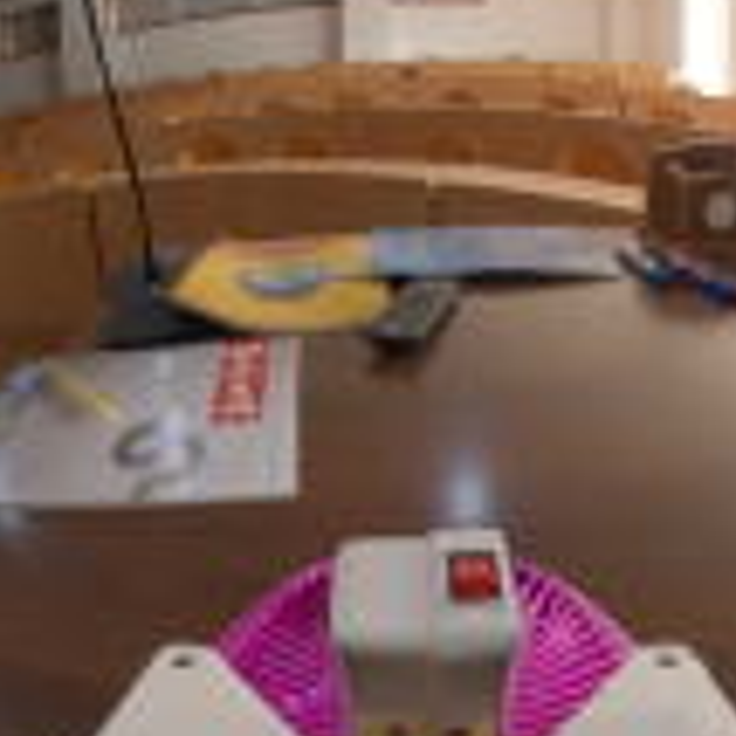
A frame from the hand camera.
- point (326, 92) depth: 4.7 m.
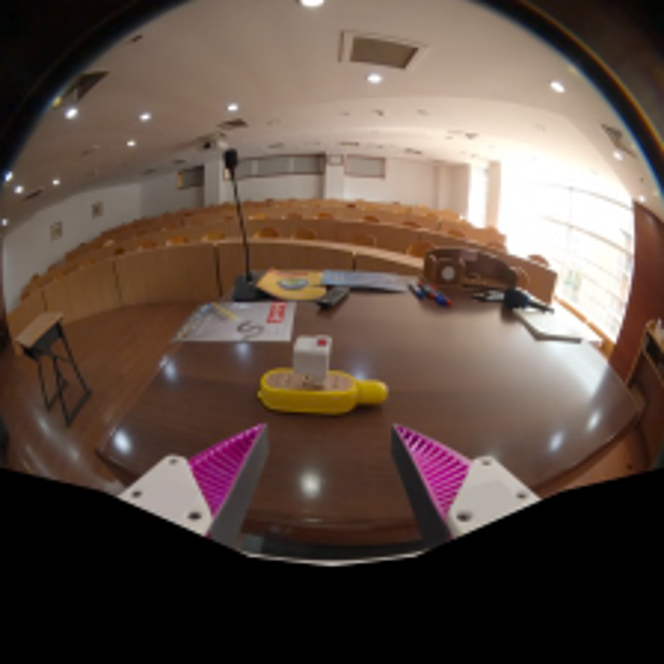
- point (413, 155) depth: 5.2 m.
